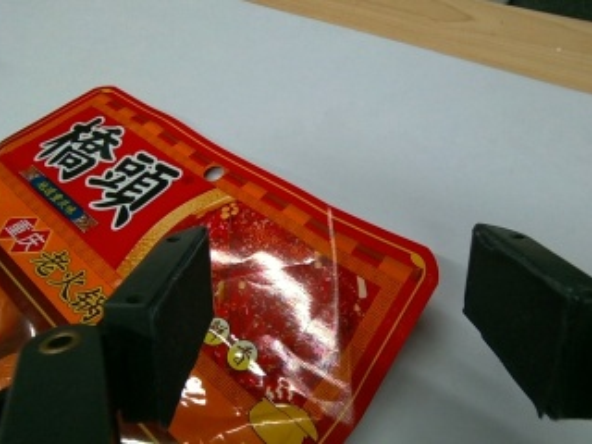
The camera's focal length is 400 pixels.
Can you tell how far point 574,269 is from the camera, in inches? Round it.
3 in.
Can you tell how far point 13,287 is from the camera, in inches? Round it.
5 in.
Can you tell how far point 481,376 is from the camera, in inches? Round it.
4 in.
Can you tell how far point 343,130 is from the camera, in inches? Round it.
7 in.
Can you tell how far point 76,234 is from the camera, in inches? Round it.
6 in.
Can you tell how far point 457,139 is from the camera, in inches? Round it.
6 in.
